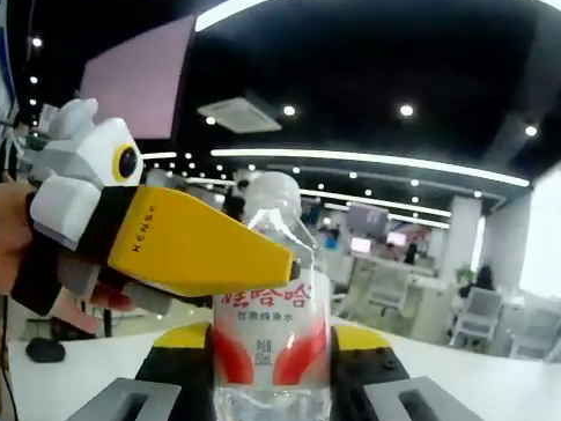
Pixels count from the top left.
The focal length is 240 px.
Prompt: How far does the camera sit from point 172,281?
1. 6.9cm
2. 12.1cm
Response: 1. 6.9cm

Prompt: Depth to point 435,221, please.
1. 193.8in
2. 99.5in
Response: 1. 193.8in

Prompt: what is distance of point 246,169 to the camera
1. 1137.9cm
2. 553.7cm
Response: 2. 553.7cm

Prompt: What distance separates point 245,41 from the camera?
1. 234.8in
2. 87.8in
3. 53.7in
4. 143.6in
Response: 2. 87.8in

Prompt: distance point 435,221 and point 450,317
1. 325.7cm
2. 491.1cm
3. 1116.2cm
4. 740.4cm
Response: 1. 325.7cm

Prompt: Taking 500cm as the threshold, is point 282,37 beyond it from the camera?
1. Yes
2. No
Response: 2. No

